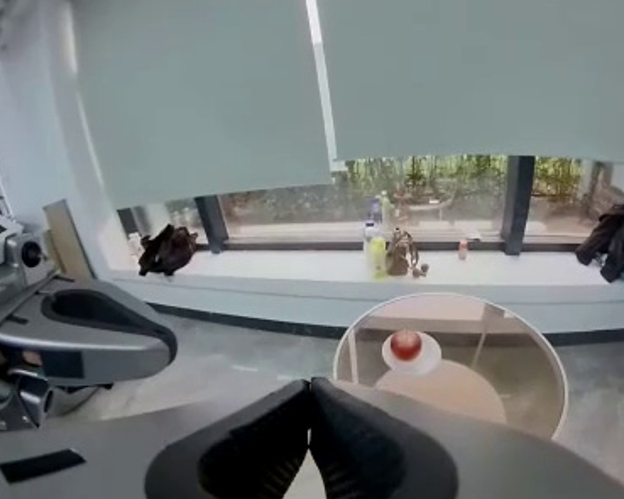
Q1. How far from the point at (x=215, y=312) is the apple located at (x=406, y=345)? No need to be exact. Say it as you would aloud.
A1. Four feet

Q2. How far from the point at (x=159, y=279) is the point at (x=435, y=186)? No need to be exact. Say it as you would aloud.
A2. Six feet

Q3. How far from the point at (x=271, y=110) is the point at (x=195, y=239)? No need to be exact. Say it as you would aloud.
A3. Four feet

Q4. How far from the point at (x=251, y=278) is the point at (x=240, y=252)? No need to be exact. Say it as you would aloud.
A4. One foot

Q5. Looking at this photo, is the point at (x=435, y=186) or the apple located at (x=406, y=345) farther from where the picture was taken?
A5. The point at (x=435, y=186)

